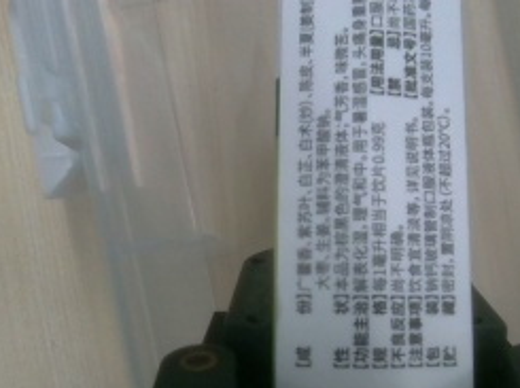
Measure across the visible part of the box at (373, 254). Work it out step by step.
Physical size ≈ 3.0 cm
Edge pixels: (276, 254), (470, 254)
Apparent size = 470 − 276 = 194 px
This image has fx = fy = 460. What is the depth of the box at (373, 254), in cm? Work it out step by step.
Depth = focal length × physical size ÷ apparent size = 460 × 3.0 ÷ 194 = 7.1 cm
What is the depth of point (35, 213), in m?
0.207
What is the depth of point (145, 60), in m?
0.210
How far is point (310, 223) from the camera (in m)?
0.069
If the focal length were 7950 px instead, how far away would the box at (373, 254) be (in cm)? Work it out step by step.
Depth = focal length × physical size ÷ apparent size = 7950 × 3.0 ÷ 194 = 122.9 cm
